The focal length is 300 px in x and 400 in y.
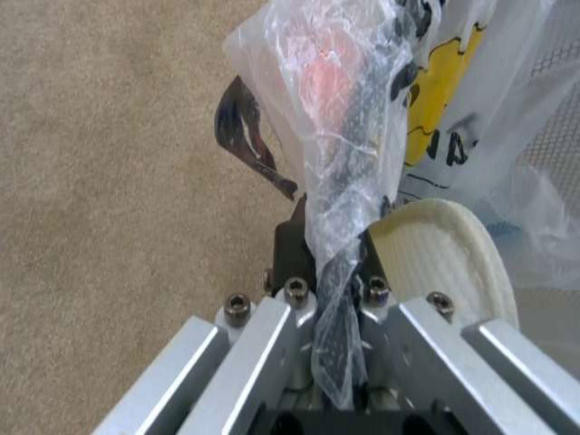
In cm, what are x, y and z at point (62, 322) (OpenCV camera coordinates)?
(-25.4, 8.7, 32.6)

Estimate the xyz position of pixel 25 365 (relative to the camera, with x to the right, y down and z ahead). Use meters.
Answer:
(-0.277, 0.116, 0.306)

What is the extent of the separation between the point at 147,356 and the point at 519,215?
0.37m

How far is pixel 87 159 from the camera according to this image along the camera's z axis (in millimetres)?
387

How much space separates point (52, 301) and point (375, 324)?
0.38 m

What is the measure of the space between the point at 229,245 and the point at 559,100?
0.35 m

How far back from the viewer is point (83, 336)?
329mm

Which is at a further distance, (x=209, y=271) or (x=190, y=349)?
(x=209, y=271)

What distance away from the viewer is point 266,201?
1.482ft

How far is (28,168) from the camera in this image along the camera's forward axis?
1.189 feet

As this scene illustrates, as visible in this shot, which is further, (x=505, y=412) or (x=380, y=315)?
(x=380, y=315)

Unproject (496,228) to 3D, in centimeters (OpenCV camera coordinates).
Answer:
(14.4, 0.5, 20.3)

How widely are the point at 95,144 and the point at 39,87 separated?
9.6cm

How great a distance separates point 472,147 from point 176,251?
341 millimetres

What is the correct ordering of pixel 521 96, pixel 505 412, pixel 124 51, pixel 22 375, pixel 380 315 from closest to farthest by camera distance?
pixel 505 412 < pixel 380 315 < pixel 521 96 < pixel 22 375 < pixel 124 51

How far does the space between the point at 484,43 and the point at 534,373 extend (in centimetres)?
10.9

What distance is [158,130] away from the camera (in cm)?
43.2

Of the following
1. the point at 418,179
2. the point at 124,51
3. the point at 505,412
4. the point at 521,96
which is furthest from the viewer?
the point at 124,51

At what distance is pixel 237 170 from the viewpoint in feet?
1.48

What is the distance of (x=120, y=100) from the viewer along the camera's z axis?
0.43 metres

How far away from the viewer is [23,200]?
35.0 cm

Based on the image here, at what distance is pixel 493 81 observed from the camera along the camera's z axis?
142 millimetres
